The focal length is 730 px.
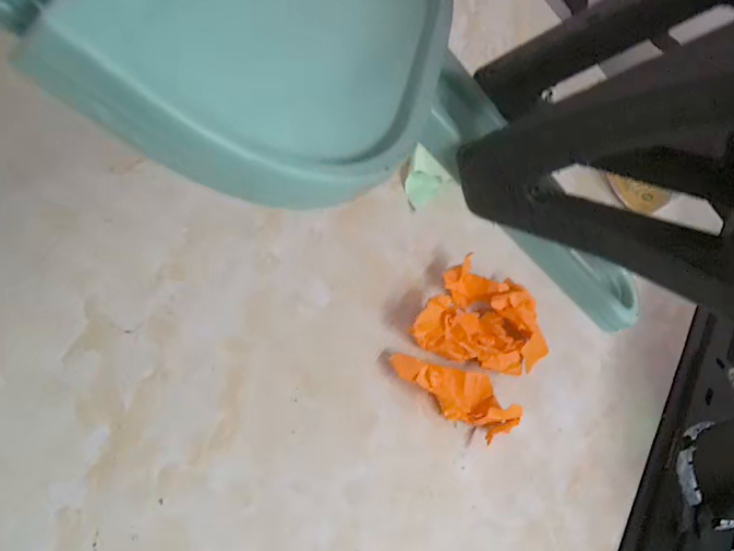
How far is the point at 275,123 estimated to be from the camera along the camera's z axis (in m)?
0.119

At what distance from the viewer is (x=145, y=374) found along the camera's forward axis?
13.39 inches

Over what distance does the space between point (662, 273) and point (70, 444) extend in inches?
9.76

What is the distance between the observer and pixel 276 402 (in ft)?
1.178

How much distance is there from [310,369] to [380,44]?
0.242 metres

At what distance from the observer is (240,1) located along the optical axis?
0.402ft

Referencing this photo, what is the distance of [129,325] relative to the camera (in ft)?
1.136

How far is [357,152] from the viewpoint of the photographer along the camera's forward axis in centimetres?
13.2

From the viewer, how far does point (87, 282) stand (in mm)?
346

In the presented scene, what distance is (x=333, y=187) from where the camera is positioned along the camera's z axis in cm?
12.1

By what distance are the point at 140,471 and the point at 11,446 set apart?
0.139ft

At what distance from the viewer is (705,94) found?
119 mm

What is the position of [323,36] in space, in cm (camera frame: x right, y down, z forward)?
(-0.5, -3.7, 13.6)

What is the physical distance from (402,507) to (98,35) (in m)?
0.299

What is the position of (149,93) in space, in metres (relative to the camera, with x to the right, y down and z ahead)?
(-0.024, -0.020, 0.103)

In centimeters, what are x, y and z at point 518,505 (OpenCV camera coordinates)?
(8.5, 12.0, 39.4)
